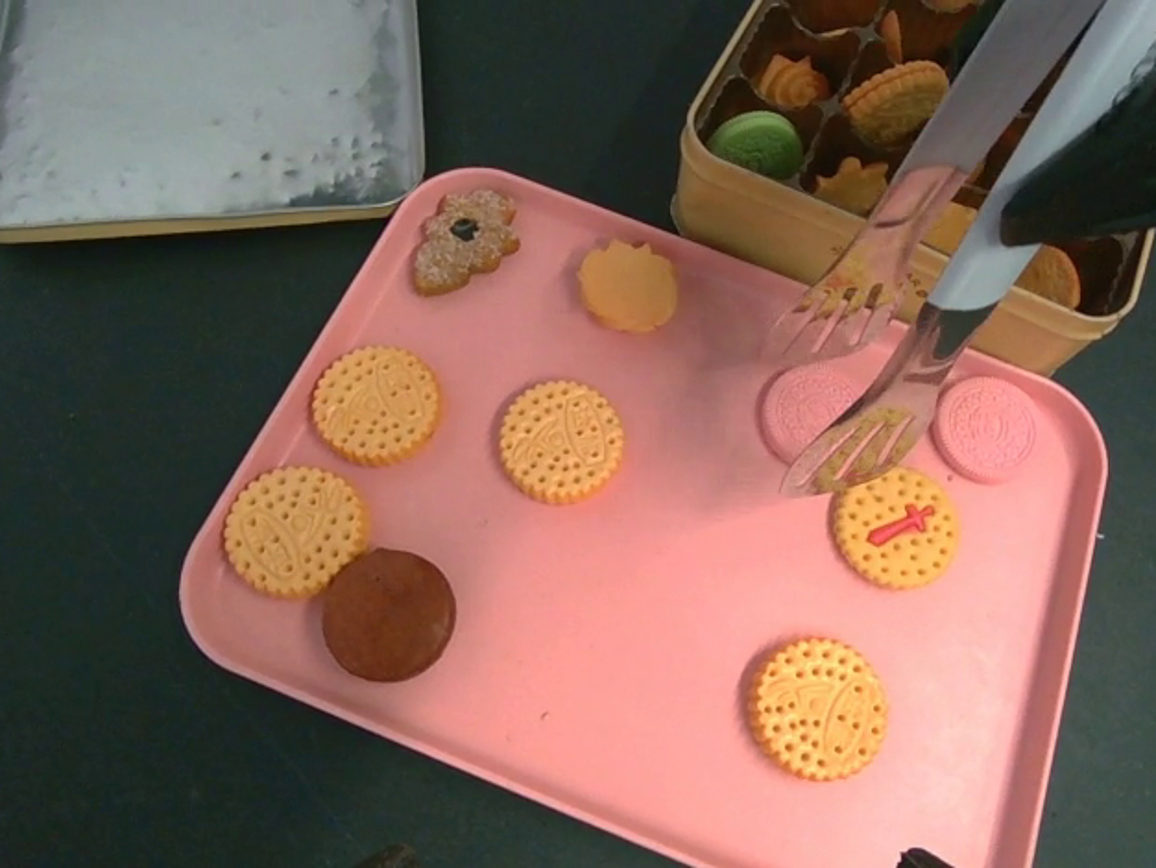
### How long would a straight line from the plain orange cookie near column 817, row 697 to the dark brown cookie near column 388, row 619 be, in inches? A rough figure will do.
~6 inches.

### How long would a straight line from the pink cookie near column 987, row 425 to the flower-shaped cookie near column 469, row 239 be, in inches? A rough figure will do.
~9 inches.

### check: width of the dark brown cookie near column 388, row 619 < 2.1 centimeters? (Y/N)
N.

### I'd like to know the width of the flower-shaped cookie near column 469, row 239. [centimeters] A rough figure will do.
~4 centimeters.

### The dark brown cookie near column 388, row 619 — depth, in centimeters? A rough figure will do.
~27 centimeters.

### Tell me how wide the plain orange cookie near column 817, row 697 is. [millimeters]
~49 millimeters.

